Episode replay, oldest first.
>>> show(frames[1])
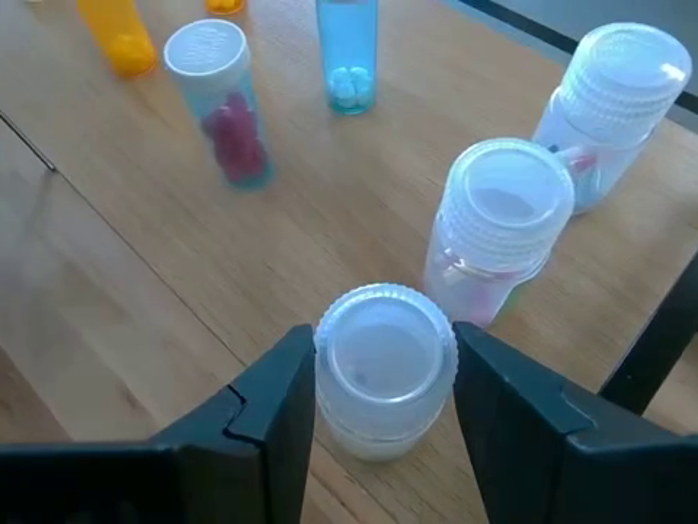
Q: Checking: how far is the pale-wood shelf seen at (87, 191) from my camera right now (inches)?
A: 7.8
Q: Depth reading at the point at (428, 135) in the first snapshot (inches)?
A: 8.0
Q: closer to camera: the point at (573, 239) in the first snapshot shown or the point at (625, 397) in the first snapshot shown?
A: point at (625, 397) in the first snapshot shown
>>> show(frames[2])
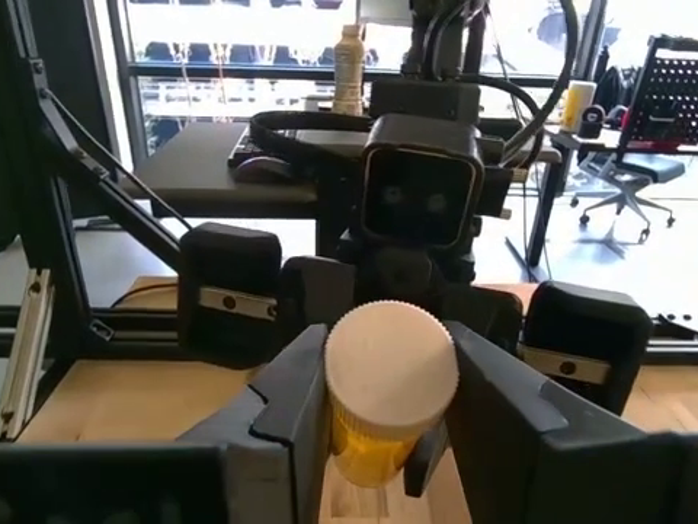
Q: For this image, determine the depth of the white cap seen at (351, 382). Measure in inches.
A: 3.3
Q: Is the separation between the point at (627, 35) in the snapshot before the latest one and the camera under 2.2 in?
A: No.
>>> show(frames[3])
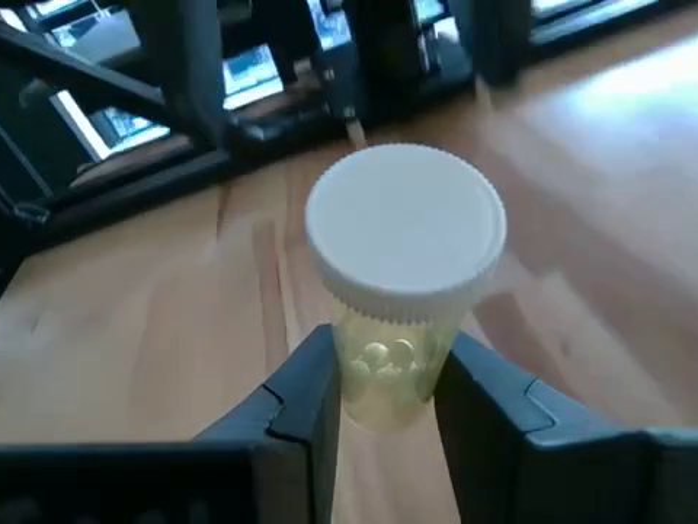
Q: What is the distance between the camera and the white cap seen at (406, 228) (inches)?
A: 2.4
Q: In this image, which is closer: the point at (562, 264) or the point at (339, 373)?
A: point at (339, 373)
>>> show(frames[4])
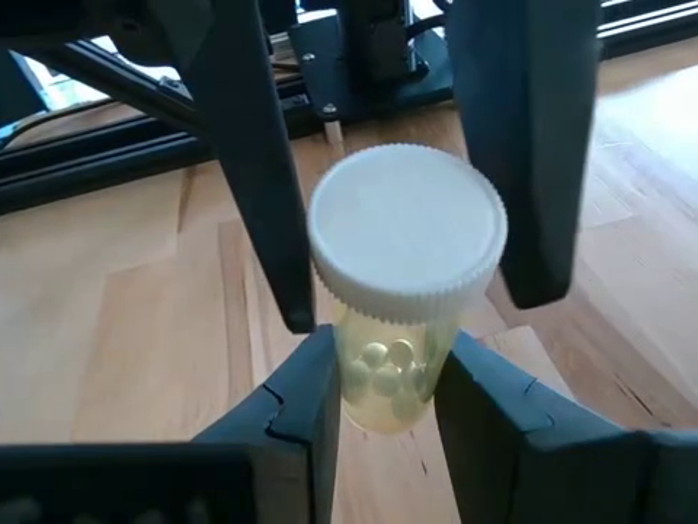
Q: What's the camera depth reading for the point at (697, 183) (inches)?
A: 10.5
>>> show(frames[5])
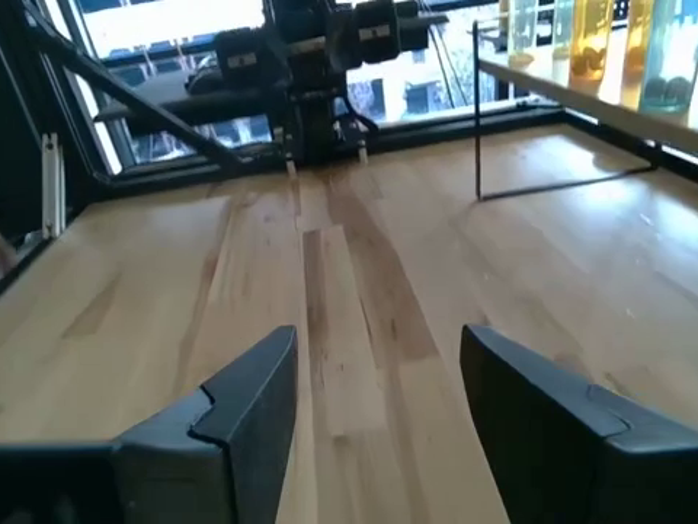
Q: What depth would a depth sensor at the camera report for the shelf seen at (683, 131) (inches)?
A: 8.2
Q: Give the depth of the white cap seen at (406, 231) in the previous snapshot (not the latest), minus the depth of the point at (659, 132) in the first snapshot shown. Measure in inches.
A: -5.5
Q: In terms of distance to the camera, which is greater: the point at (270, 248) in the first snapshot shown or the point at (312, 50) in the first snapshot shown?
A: point at (312, 50) in the first snapshot shown
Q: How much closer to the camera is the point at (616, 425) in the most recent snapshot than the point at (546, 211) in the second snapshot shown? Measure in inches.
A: 94.6
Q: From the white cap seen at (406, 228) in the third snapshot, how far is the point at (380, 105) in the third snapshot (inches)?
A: 13.0
